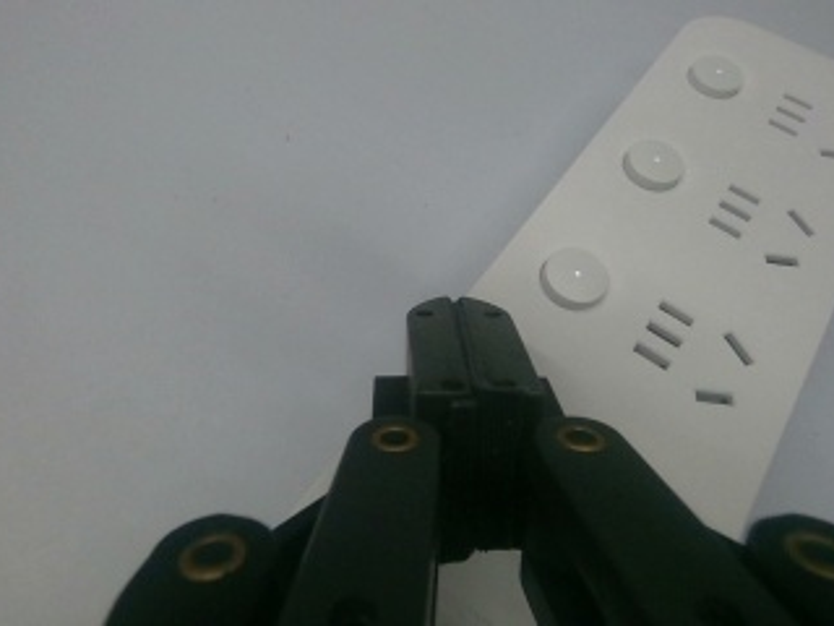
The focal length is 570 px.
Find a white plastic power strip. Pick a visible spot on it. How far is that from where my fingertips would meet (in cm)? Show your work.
Where the fingertips would meet: pixel (437, 345), depth ≈ 11.2 cm
White plastic power strip: pixel (715, 246), depth ≈ 12.5 cm
Forward = object depth - fingertip depth = 12.5 - 11.2 = 1.3 cm
Right of the fingertips ≈ 6.3 cm
Down from the fingertips ≈ -2.1 cm
Straight-line distance = √(forward² + right² + down²) = √(1.3² + 6.3² + (-2.1)²) = 6.8 cm
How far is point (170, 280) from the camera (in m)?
0.153
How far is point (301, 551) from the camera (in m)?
0.063
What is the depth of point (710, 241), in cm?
12.6
